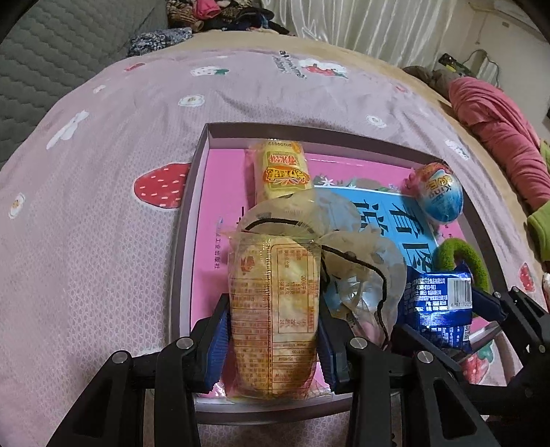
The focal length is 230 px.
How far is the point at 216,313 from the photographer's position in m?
0.094

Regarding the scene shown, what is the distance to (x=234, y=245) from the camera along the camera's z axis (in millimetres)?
100

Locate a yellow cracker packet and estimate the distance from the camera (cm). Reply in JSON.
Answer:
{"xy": [274, 313], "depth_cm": 9.2}

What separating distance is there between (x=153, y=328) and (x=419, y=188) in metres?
0.263

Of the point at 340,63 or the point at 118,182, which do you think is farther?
the point at 340,63

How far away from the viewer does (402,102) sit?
1.376 ft

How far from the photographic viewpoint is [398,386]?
2.21 inches

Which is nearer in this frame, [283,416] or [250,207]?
[283,416]

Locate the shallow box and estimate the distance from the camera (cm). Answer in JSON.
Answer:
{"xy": [190, 225], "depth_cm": 14.8}

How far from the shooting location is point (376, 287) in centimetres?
10.6

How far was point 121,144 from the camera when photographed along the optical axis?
0.204 metres

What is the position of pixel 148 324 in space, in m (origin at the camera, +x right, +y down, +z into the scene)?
(-0.081, 0.063, 0.117)

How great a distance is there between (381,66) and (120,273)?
1274mm

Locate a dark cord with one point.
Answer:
(384, 292)

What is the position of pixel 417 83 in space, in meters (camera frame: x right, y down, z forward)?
(0.733, -0.746, 0.833)

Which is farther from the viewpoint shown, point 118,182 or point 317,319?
point 118,182

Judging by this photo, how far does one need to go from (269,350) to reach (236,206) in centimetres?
11.6

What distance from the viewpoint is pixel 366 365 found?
6.0cm

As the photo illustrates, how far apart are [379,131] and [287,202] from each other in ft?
0.808

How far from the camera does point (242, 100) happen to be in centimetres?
27.0
